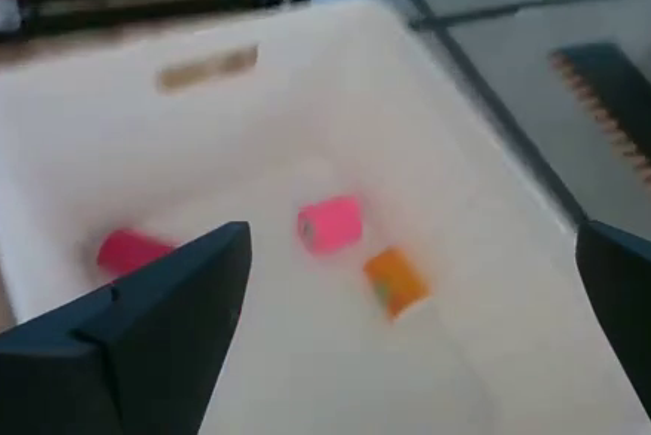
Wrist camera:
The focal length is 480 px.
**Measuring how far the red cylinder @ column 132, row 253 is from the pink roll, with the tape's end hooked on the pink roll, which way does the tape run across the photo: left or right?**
left

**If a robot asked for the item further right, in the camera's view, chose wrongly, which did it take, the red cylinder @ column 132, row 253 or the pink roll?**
the red cylinder

